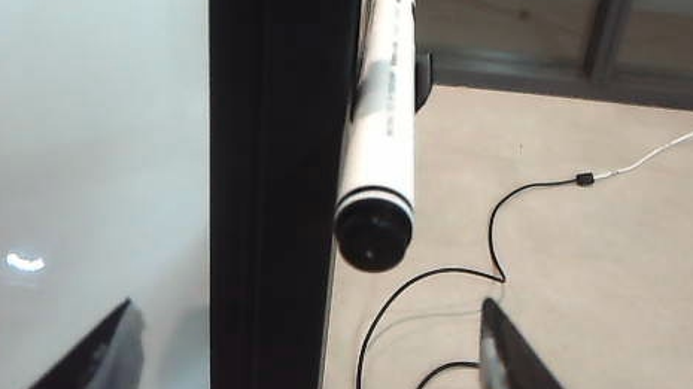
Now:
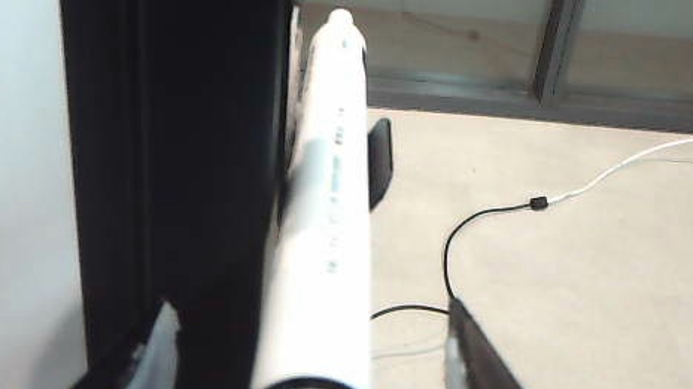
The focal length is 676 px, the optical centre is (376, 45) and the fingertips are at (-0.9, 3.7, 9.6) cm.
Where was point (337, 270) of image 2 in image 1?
[392, 135]
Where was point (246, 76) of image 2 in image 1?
[333, 10]
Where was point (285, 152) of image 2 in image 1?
[356, 68]
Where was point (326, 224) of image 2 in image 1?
[385, 111]
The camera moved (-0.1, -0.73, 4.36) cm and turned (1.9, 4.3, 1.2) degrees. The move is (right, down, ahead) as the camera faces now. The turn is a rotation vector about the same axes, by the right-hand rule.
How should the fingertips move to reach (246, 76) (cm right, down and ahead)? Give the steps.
In image 1: (333, 10)
Lens distortion: small
Corrected for the turn = (333, 10) rotated by (-1.9, -4.3, -1.2) degrees = (281, 34)
Parallax in y = 34 - 76 = -42 px
Pixels from centre = 34 - 45 = -11 px
Depth = (focal length * move down - pixels from centre * move ahead) / parallax = (676 * (-0.73) - (-11) * 4.36) / (-42) = (-493.48 - (-47.96)) / (-42) = -445.52 / (-42) = 10.6 cm
Right of the camera = (x - centre x) * depth / focal length = (246 - 376) * 10.6 / 676 = -2.0 cm
Down from the camera = (y - centre y) * depth / focal length = (76 - 45) * 10.6 / 676 = 0.5 cm
From the fingertips = (right, down, depth) - fingertips = (-2.0, 0.5, 10.6) - (-0.9, 3.7, 9.6) = (-1.1, -3.2, 1.0) cm
Is that point where the fingertips would close? no
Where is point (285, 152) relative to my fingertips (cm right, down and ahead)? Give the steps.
In image 1: (356, 68)
Lens distortion: small
Corrected for the turn = (356, 68) rotated by (-1.9, -4.3, -1.2) degrees = (306, 92)
Parallax in y = 92 - 152 = -60 px
Pixels from centre = 92 - 45 = 47 px
Depth = (focal length * move down - pixels from centre * move ahead) / parallax = (676 * (-0.73) - 47 * 4.36) / (-60) = (-493.48 - 204.92) / (-60) = -698.4 / (-60) = 11.6 cm
Right of the camera = (x - centre x) * depth / focal length = (285 - 376) * 11.6 / 676 = -1.6 cm
Down from the camera = (y - centre y) * depth / focal length = (152 - 45) * 11.6 / 676 = 1.8 cm
From the fingertips = (right, down, depth) - fingertips = (-1.6, 1.8, 11.6) - (-0.9, 3.7, 9.6) = (-0.7, -1.9, 2.0) cm
Is that point where the fingertips would close? no
